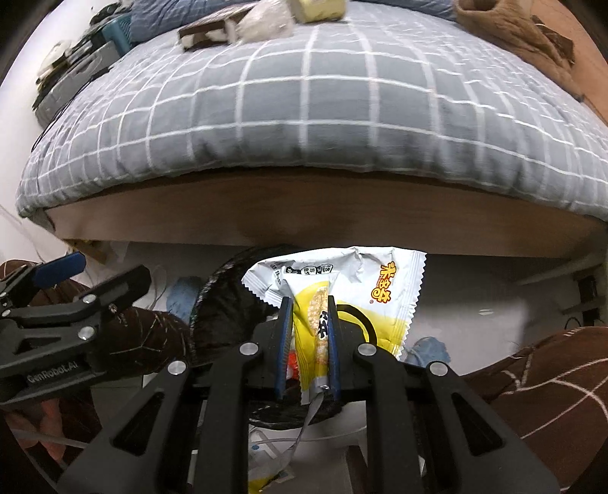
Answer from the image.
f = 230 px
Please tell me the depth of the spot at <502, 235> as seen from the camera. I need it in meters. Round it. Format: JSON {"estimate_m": 0.27}
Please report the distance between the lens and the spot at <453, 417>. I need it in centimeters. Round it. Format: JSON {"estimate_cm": 4}
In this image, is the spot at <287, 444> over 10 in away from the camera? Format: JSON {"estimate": true}
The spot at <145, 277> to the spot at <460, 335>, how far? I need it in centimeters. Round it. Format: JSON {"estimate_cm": 69}
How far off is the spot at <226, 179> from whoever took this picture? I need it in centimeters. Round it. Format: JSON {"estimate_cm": 22}
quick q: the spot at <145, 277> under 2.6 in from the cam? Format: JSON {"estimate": false}
